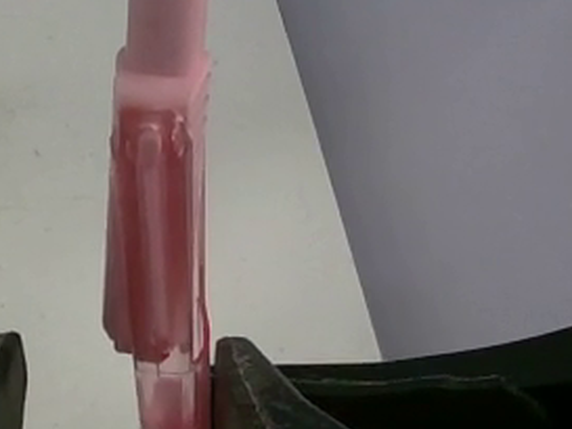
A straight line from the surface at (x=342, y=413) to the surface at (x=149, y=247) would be 6.6 centimetres long.
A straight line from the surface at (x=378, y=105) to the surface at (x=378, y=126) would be 1.7 centimetres long.
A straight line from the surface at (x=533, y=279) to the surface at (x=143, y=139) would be 61.7 centimetres long.
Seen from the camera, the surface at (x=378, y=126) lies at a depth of 72.0 centimetres.
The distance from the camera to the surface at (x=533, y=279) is 68.6 centimetres.
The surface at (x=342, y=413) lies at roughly 16.5 centimetres from the camera.
